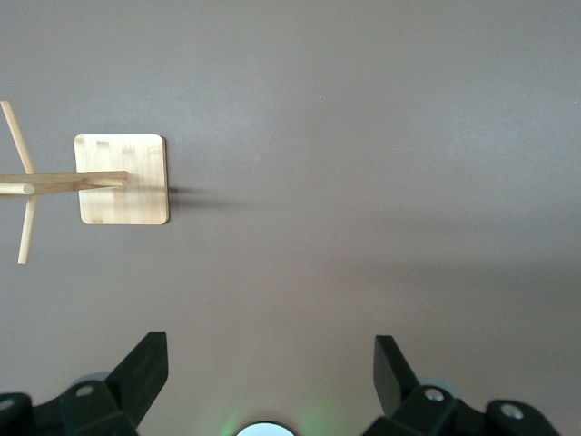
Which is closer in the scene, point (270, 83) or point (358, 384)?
point (270, 83)

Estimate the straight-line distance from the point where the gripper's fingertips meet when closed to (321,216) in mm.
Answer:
482

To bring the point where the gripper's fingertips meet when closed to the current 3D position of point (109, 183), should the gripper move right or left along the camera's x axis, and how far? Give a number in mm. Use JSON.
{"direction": "left", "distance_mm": 262}

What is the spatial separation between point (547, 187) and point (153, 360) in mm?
708

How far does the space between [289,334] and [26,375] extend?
539 mm

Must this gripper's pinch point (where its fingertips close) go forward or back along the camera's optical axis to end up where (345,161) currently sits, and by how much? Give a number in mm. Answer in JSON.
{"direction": "forward", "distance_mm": 456}

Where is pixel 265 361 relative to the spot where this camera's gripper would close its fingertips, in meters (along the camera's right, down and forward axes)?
(-0.044, 0.209, 0.521)

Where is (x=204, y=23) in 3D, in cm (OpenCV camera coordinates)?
(-15.0, -33.6, 59.1)

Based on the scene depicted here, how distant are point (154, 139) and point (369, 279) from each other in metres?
0.460

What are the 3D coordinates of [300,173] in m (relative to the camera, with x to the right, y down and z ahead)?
(0.012, -0.087, 0.626)

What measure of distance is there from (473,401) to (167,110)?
79.9 cm

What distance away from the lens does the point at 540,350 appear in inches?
26.22

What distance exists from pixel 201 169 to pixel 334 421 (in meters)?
0.557

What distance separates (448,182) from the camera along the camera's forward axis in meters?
0.622

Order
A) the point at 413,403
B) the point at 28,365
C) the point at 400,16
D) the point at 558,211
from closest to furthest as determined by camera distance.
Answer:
the point at 413,403 → the point at 400,16 → the point at 558,211 → the point at 28,365

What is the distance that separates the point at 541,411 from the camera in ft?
2.247

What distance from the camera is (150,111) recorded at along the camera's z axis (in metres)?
0.616

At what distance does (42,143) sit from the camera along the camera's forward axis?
24.82 inches

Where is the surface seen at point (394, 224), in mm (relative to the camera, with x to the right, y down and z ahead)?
(183, 5, 636)

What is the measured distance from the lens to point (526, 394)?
26.81 inches

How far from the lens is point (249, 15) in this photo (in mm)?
587

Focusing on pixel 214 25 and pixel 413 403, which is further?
pixel 214 25

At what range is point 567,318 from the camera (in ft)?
2.150

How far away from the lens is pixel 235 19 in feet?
1.930

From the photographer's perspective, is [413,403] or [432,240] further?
[432,240]

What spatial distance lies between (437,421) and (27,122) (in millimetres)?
775

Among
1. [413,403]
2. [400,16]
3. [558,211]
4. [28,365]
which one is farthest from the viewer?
[28,365]
